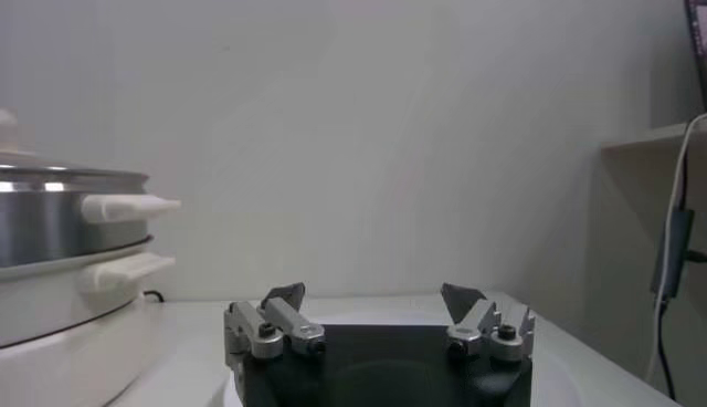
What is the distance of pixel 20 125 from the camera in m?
0.647

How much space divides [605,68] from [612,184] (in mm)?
222

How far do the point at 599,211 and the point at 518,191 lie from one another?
0.168m

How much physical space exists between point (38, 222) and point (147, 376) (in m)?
0.214

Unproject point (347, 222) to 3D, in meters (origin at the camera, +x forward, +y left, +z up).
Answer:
(0.673, 0.019, -0.033)

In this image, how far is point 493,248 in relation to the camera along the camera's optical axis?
0.689m

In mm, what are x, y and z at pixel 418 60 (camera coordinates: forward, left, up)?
(665, -112, 266)

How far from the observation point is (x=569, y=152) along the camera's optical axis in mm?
688

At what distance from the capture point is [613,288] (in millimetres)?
707

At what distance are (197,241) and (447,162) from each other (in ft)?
1.601

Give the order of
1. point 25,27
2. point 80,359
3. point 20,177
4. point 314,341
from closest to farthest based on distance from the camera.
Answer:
point 314,341 < point 20,177 < point 80,359 < point 25,27

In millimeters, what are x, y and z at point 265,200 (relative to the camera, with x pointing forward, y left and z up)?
(666, 169, 8)

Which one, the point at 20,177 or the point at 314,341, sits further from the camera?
the point at 20,177

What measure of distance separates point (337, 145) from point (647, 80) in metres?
0.610

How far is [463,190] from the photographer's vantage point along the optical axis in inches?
26.81

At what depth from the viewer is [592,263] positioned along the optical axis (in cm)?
70.2

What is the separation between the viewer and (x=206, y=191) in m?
0.662

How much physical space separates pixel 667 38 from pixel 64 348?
101.8 cm

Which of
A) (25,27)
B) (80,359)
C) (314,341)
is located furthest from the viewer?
(25,27)

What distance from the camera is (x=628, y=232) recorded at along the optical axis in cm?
70.3

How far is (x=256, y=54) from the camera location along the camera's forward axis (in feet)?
2.148

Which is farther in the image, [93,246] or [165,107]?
[165,107]

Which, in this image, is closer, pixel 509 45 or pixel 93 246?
pixel 93 246
